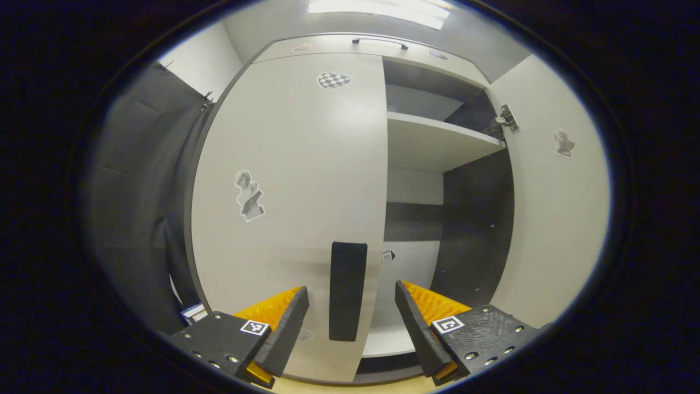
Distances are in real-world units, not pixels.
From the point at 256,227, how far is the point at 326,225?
0.084 m

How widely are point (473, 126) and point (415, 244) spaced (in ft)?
1.405

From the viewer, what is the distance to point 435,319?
0.076m

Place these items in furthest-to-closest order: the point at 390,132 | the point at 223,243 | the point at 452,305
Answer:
the point at 390,132, the point at 223,243, the point at 452,305

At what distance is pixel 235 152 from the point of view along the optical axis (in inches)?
7.41

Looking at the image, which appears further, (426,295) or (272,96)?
(272,96)

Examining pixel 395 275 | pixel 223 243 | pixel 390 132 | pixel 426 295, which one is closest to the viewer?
pixel 426 295

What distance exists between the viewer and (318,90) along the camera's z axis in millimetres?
200

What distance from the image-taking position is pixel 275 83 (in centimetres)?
20.0

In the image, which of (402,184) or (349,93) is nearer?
(349,93)

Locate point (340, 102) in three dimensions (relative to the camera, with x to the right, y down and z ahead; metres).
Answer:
(-0.011, -0.147, 0.198)

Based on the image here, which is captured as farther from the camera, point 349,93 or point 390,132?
point 390,132

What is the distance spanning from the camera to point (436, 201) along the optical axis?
1.693 ft

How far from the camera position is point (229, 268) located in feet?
0.573

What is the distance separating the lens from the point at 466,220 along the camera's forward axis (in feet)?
1.260

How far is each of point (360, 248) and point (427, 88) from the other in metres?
0.418

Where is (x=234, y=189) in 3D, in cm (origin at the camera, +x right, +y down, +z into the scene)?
(-14.3, -1.5, 18.4)

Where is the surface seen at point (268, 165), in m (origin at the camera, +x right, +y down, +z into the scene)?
(-0.096, -0.046, 0.188)

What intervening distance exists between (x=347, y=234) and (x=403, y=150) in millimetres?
276

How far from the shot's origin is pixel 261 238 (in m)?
0.180

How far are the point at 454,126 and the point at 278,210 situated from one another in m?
0.301

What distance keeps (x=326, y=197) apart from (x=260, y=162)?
0.096 metres

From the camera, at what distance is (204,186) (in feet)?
0.599
